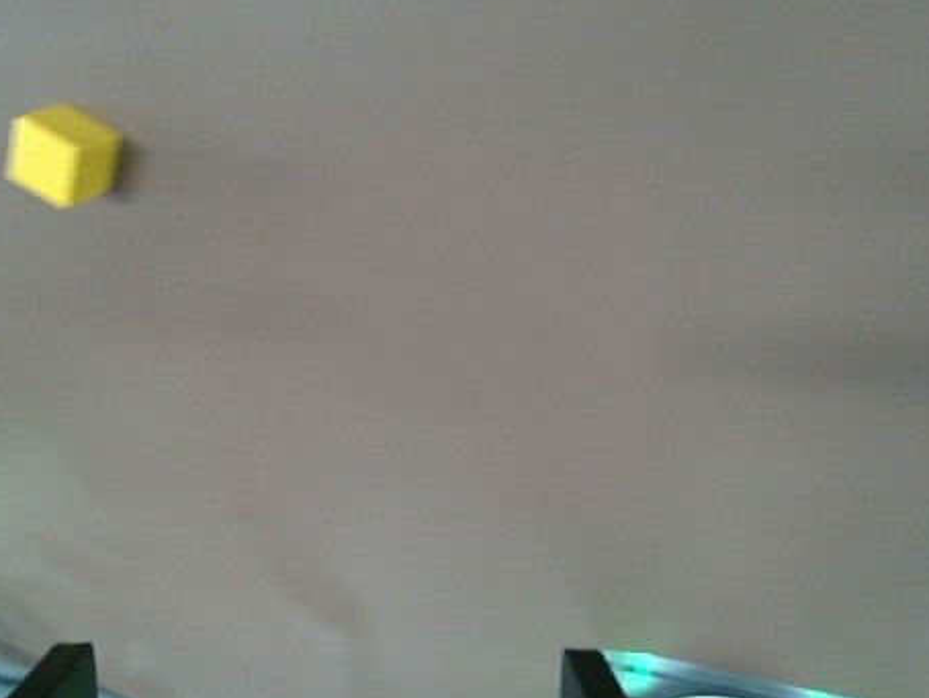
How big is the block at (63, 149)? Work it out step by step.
Physical span ≈ 6.9 cm
Opposite edges: (38, 194), (85, 113)
Apparent span = √((85 - 38)² + (194 - 113)²) = 94 px
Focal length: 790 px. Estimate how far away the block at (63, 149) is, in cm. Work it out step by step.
Distance = focal length · physical span / apparent span = 790 · 6.9 / 94 = 58.0 cm
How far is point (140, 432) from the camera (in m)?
0.717
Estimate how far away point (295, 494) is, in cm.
68.9
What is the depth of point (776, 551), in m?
0.559
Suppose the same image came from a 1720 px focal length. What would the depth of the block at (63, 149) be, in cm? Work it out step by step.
Distance = focal length · physical span / apparent span = 1720 · 6.9 / 94 = 126.3 cm
